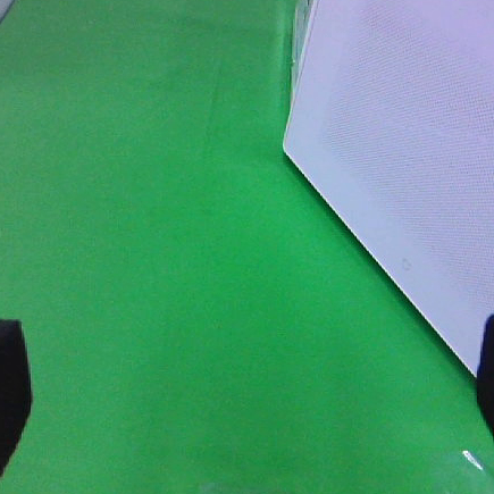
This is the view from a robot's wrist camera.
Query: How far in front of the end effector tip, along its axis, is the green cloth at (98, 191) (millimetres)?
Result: 365 millimeters.
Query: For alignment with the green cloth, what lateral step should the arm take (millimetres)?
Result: Left 133 millimeters.
